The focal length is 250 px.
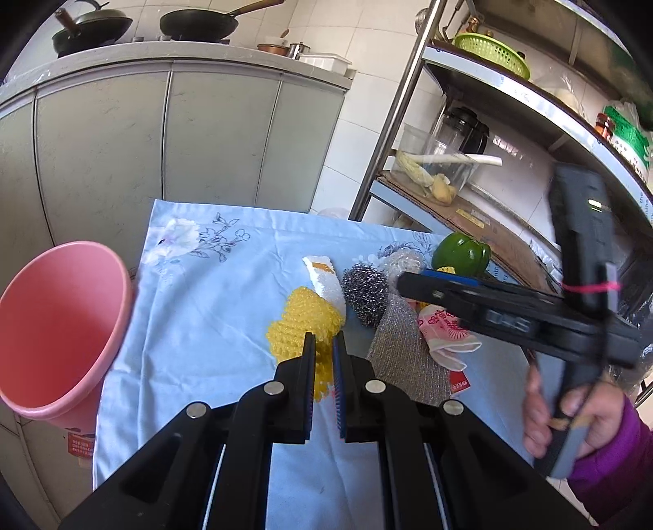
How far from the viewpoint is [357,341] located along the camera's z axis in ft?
0.801

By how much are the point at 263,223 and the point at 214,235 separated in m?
0.073

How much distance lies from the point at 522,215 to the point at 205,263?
0.958m

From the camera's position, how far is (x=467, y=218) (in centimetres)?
58.3

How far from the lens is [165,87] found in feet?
1.377

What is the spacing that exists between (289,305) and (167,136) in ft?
2.274

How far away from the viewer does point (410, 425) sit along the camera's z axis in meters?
0.060

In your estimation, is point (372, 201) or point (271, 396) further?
point (372, 201)

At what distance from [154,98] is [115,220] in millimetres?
371

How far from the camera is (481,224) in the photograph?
594 millimetres

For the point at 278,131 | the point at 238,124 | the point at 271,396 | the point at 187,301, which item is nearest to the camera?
the point at 271,396

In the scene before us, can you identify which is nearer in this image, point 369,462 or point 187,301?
point 369,462

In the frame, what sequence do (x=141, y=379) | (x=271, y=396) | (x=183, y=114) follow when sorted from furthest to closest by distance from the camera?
(x=183, y=114), (x=141, y=379), (x=271, y=396)

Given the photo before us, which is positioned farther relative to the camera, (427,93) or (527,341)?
(427,93)

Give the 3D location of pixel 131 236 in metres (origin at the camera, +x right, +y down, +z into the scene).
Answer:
(-0.615, -0.128, 0.625)

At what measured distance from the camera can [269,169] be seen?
0.930 meters

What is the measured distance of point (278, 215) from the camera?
1.160 feet

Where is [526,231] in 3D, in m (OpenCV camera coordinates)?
(0.727, -0.164, 0.684)

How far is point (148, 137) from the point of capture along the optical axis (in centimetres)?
48.7

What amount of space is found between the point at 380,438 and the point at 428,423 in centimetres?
1.6

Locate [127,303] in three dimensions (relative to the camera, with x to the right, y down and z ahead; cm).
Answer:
(-17.7, 2.4, 17.6)

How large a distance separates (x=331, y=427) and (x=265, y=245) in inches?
8.82

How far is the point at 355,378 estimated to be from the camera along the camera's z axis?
0.284ft
